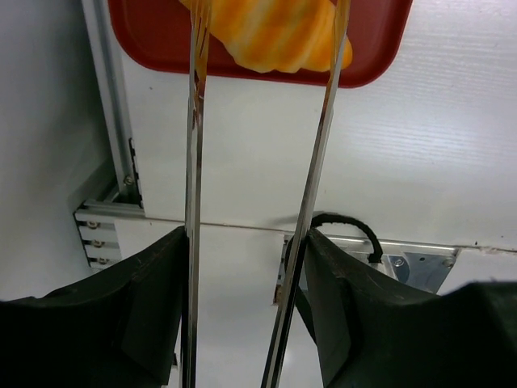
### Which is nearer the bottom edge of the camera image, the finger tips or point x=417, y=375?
point x=417, y=375

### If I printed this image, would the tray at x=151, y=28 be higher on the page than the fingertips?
yes

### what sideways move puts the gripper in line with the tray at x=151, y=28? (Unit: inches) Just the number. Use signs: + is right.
-3.1

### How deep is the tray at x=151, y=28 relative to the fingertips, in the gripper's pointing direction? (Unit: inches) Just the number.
7.1

